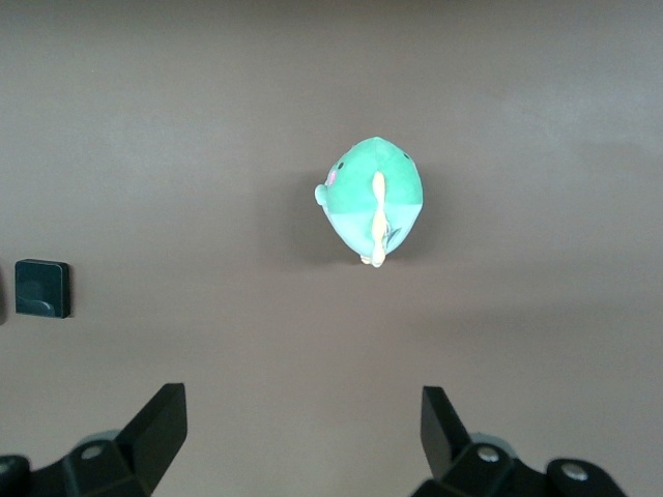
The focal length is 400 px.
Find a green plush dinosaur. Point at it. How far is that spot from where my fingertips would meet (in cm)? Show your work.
Where the fingertips would meet: at (307, 395), depth: about 16.4 cm
Green plush dinosaur: at (369, 197), depth: about 39.7 cm
Ahead = object depth - fingertip depth = 39.7 - 16.4 = 23.3 cm
Right of the fingertips: about 4.6 cm
Down from the fingertips: about -11.2 cm
Total distance = sqrt(ahead^2 + right^2 + down^2) = sqrt(23.3^2 + 4.6^2 + (-11.2)^2) = 26.3 cm
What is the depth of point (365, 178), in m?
0.399
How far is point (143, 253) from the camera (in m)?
0.595
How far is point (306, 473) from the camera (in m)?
0.640
